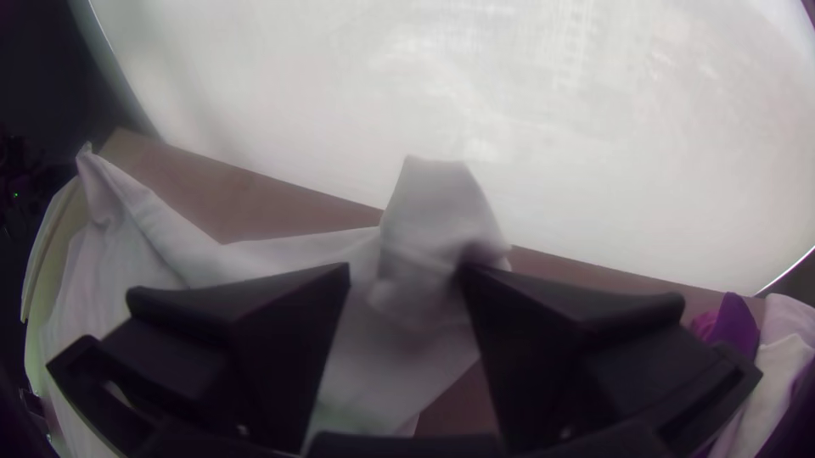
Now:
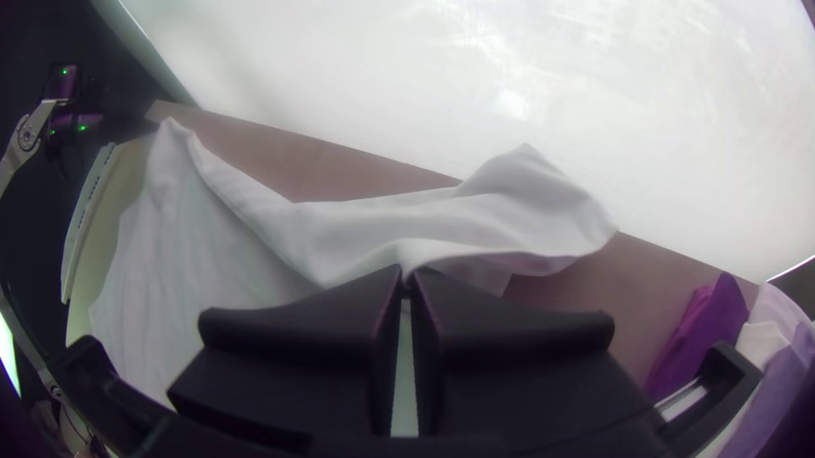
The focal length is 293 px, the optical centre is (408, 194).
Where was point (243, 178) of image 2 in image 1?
[173, 210]
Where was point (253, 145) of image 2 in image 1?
[189, 176]
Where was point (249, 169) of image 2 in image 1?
[181, 201]
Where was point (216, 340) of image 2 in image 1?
on the gripper
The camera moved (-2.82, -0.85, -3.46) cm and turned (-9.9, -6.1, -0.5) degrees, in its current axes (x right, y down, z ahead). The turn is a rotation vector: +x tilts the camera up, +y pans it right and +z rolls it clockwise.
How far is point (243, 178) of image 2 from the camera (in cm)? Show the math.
Same point in image 1: (173, 210)
Lens distortion: too large to triangulate
Depth by eye ≈ 26.6 cm
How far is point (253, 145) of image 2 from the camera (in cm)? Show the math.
Same point in image 1: (189, 176)
Lens distortion: too large to triangulate
Depth by eye ≈ 29.2 cm
